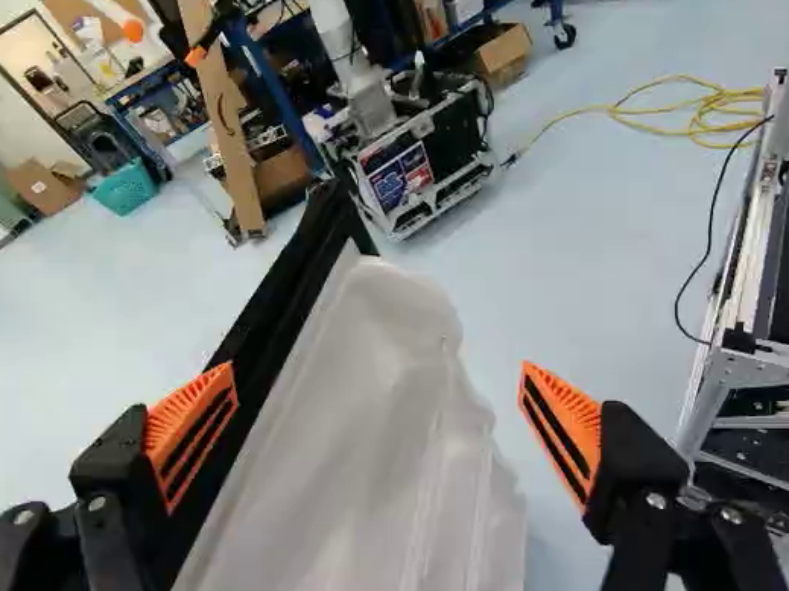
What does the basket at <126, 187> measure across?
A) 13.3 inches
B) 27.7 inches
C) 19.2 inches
C) 19.2 inches
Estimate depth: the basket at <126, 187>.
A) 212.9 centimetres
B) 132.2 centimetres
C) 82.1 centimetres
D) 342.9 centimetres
D) 342.9 centimetres
